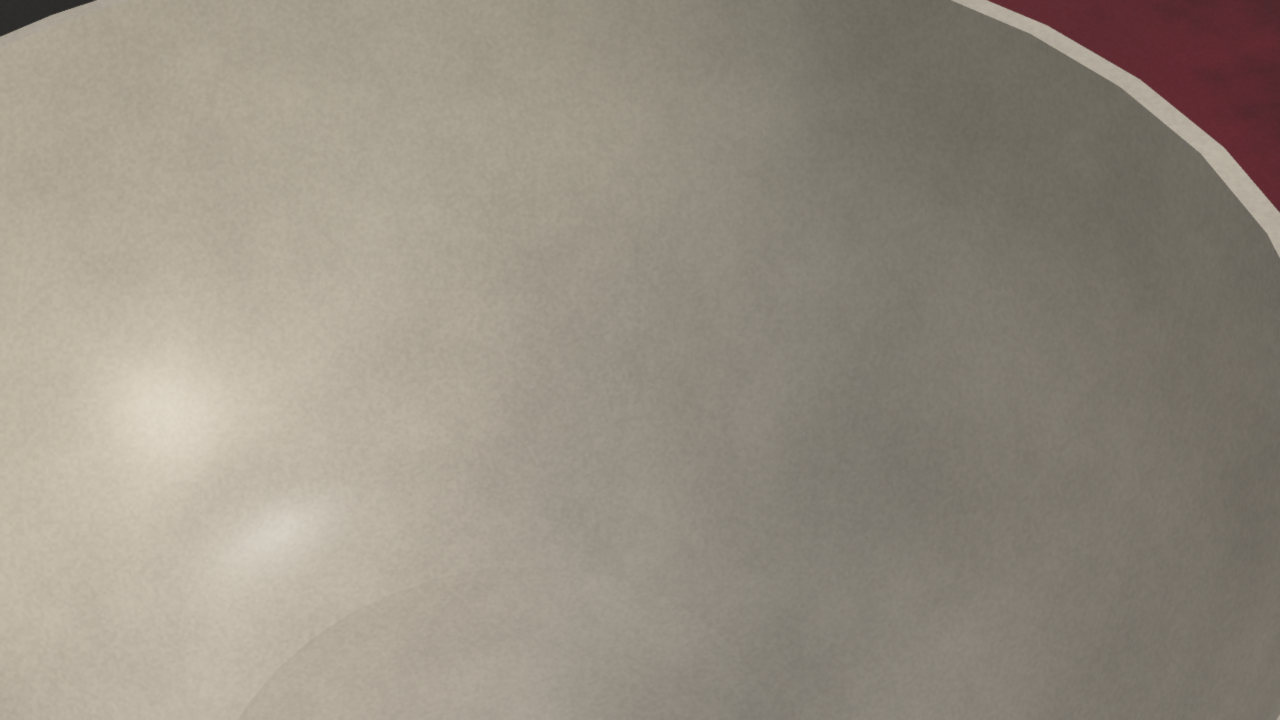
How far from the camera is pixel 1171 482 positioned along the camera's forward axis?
0.684 ft

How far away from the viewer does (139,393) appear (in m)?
0.261

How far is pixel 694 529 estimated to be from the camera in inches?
10.34

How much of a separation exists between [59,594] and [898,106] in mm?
134

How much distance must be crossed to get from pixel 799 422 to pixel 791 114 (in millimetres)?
45

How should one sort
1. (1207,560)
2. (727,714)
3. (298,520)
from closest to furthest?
(1207,560) → (727,714) → (298,520)

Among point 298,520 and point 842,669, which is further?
point 298,520

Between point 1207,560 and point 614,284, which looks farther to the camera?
point 614,284

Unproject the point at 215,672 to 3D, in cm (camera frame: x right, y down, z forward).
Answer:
(-5.9, 4.4, 25.0)

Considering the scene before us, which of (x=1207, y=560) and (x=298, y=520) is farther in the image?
(x=298, y=520)

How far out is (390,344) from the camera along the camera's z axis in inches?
10.79

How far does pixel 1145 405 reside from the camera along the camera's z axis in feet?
0.707

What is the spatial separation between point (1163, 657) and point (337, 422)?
0.425 ft

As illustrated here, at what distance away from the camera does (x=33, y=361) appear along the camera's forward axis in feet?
0.825

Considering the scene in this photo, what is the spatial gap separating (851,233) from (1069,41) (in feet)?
0.150

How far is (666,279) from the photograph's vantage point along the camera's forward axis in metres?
0.270

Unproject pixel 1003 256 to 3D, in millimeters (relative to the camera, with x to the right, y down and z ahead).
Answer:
(49, -14, 238)

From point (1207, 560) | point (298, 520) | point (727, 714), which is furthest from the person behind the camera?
point (298, 520)

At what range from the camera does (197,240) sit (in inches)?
10.41

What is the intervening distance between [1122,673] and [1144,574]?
12 mm

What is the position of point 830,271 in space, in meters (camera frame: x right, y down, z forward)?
(0.028, -0.013, 0.258)

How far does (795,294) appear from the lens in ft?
0.860
